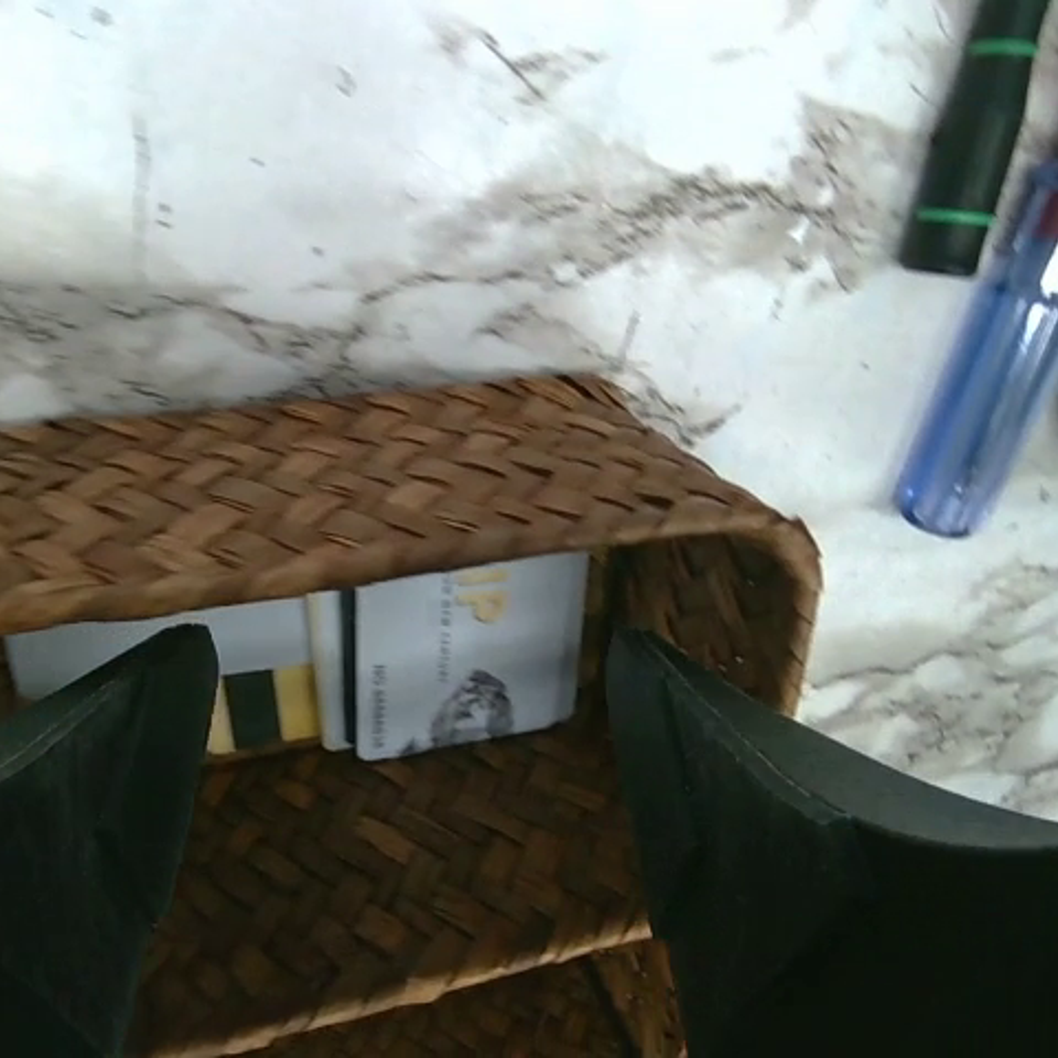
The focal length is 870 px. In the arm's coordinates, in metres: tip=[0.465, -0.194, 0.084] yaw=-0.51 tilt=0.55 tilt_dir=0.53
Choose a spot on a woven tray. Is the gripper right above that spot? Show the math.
Woven tray: at (349, 891)
Where the gripper would land: (341, 517)
Offset right in the picture ≈ -0.011 m
Offset up in the picture ≈ -0.067 m
Picture right, in the arm's axes = (cos(yaw), sin(yaw)) = (cos(-0.51), sin(-0.51)) = (0.873, -0.488)
Picture up, in the arm's axes = (-sin(yaw), cos(yaw)) = (0.488, 0.873)
Move = offset right × picture right + offset up × picture up = -0.011 × (0.873, -0.488) + (-0.067) × (0.488, 0.873) = (-0.042, -0.053) m
Goal = tip + move = (0.465, -0.194) + (-0.042, -0.053) = (0.423, -0.247) m
Distance to move = √((-0.042)² + (-0.053)²) = 0.068 m
Lined up (within 0.02 m)? 0.068 ≥ 0.02, so no
